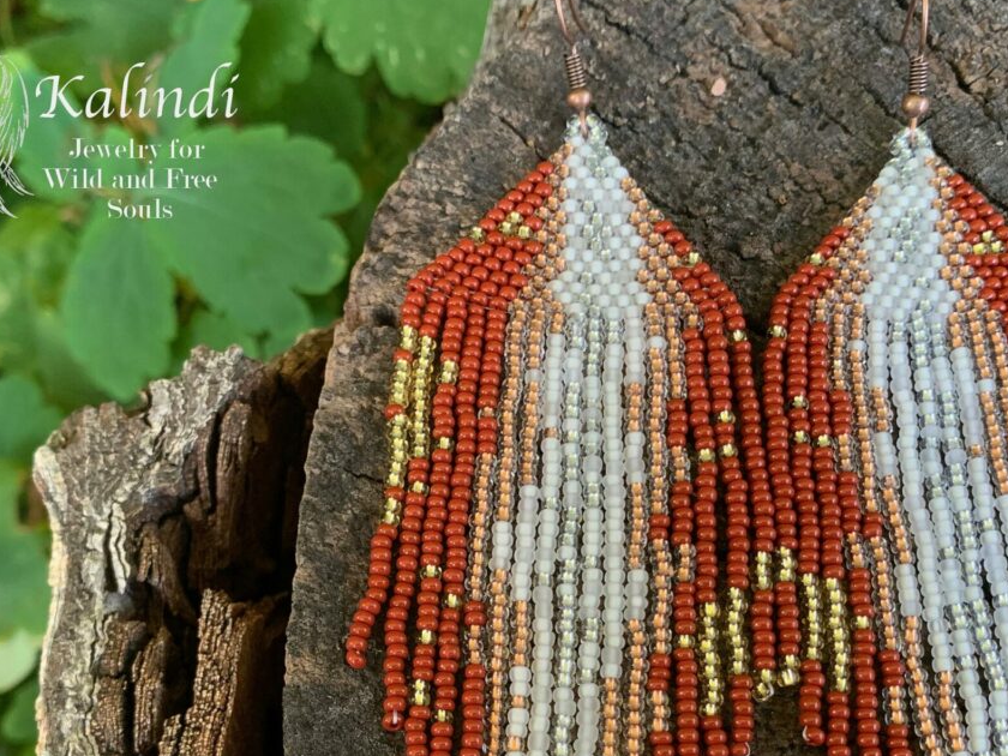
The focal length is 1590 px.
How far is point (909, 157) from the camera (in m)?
0.179
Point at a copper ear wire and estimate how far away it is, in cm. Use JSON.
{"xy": [917, 57], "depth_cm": 17.7}
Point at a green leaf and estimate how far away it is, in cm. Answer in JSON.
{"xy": [259, 226], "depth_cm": 20.3}
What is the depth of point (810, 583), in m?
0.172
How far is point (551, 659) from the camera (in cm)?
17.1
